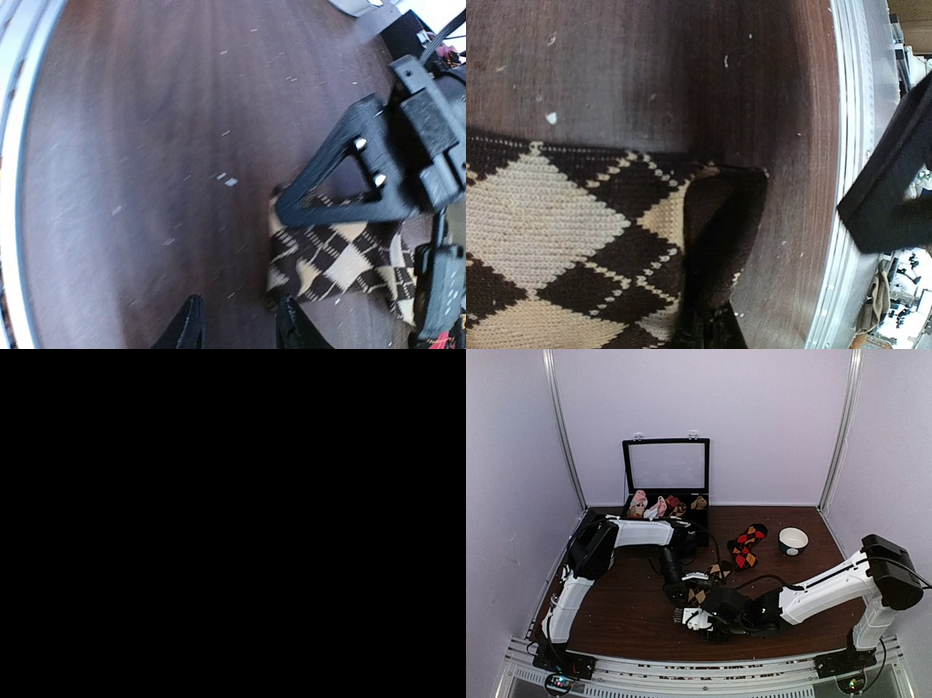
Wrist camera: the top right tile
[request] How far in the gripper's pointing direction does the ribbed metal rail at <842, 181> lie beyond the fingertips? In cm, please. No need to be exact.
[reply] 12
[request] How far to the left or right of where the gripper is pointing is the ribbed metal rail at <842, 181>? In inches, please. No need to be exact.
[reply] 5 to the right
